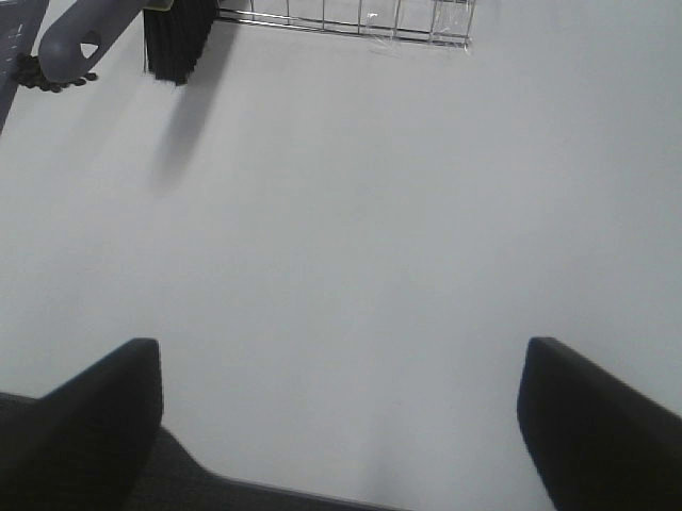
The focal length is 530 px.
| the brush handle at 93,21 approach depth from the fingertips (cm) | 27.1 |
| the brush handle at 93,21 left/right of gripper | left |
